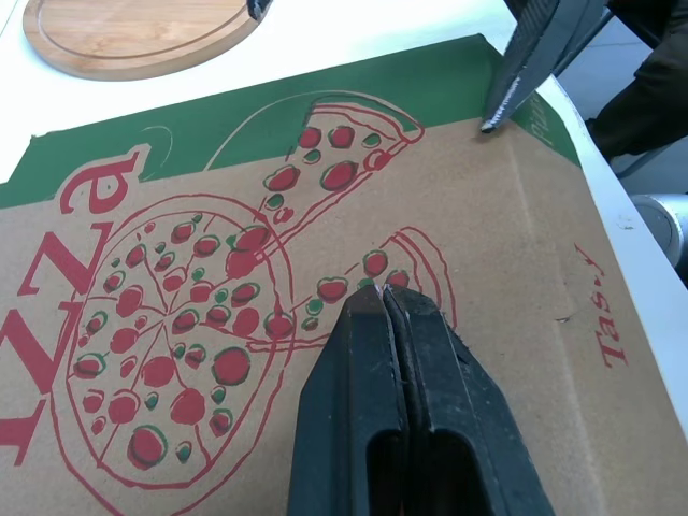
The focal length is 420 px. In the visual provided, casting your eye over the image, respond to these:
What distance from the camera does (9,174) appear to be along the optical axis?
0.20m

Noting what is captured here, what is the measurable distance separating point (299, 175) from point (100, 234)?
0.08m

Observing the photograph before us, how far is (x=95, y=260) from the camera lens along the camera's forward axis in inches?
5.93

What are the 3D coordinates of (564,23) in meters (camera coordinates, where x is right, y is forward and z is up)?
(0.057, 0.112, 0.063)

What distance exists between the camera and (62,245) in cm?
15.9

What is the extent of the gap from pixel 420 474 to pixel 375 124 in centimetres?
11.4

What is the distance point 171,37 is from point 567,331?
29.7 centimetres

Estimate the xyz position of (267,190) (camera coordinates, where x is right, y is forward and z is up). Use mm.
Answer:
(-28, 144, 23)

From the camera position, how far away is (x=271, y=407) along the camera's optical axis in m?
0.10

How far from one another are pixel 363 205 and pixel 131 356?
8.2cm

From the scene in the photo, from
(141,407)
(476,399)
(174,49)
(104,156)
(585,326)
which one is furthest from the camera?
(174,49)

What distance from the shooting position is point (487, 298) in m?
0.10

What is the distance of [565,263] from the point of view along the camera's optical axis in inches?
3.96

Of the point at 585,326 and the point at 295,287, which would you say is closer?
the point at 585,326

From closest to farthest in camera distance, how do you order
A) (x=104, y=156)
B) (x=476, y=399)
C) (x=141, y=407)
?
(x=476, y=399), (x=141, y=407), (x=104, y=156)

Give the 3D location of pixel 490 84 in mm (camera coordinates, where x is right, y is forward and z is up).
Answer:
(46, 138, 57)

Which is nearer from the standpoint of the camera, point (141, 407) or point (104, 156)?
point (141, 407)

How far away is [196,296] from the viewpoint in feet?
0.43

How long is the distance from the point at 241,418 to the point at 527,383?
0.222ft

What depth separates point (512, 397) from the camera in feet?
0.28

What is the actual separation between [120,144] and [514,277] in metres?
0.17

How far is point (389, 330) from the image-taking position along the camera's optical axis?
0.08 metres

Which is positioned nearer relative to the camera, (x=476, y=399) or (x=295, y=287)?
(x=476, y=399)
